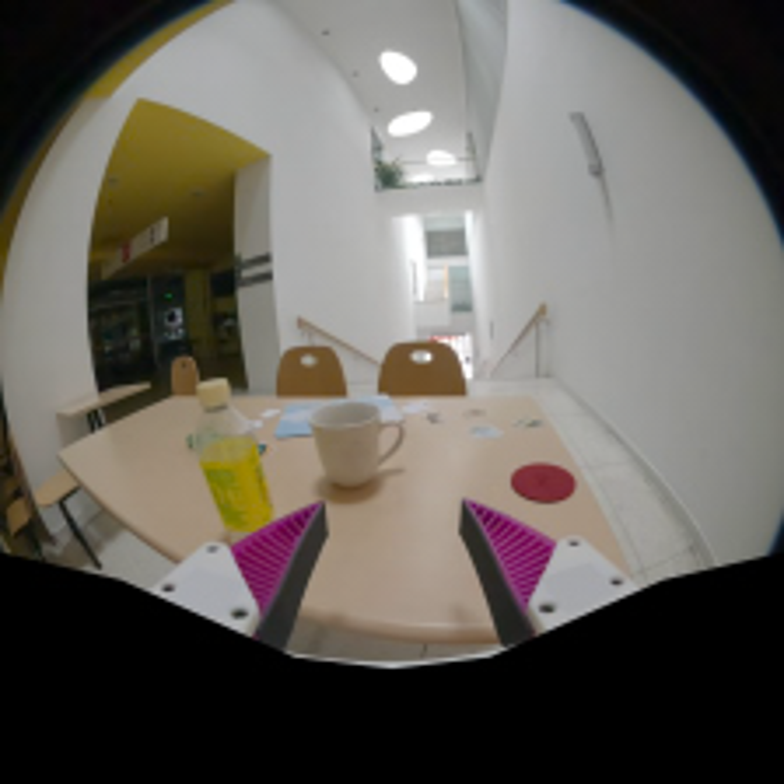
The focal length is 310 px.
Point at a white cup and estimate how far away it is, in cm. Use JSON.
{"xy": [348, 435], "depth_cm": 34.4}
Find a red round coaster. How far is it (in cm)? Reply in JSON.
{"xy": [544, 484], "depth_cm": 34.0}
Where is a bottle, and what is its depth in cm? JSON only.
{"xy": [225, 442], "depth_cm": 24.4}
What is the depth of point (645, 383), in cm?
171.5
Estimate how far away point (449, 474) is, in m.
0.397
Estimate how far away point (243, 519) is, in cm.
26.4
